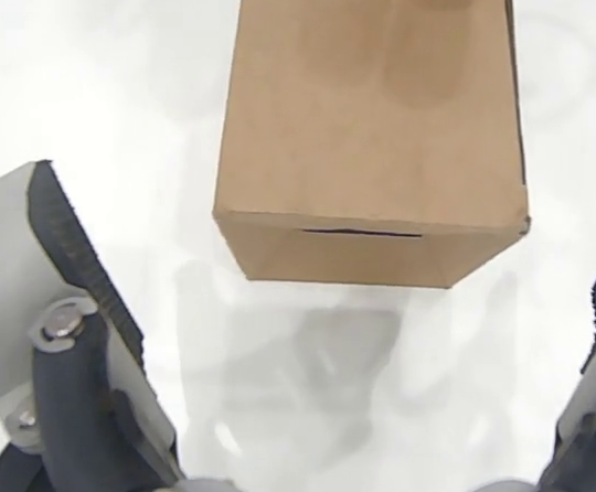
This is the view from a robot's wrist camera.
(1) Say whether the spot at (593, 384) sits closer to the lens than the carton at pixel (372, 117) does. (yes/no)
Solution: yes
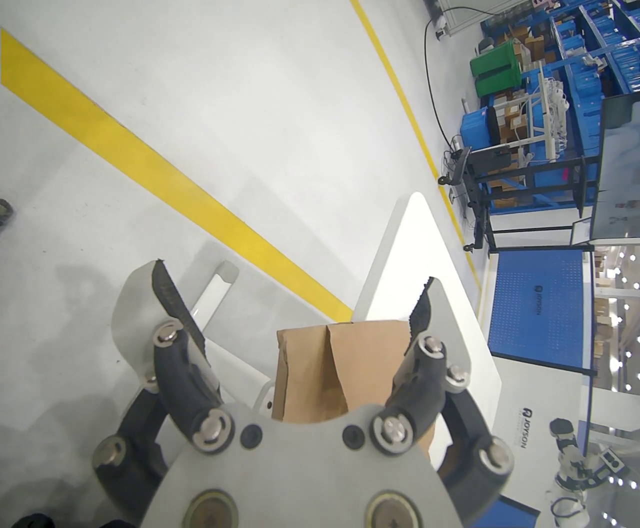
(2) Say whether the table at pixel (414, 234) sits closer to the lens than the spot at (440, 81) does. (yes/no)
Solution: yes
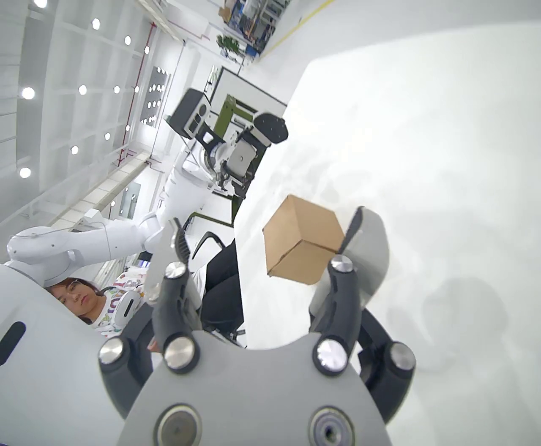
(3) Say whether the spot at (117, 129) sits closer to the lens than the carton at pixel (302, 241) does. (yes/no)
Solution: no
